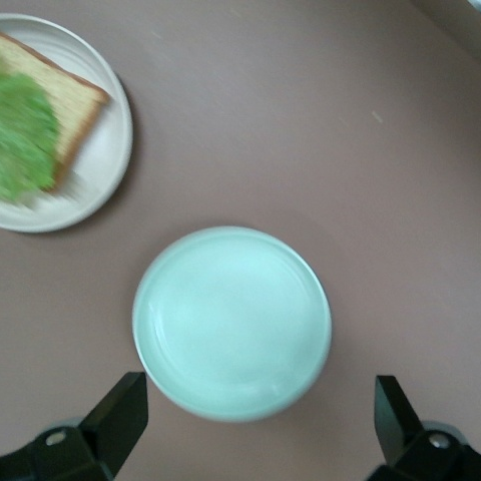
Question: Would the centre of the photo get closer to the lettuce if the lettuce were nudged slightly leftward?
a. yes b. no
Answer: b

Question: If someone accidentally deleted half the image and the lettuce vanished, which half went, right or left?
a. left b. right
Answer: a

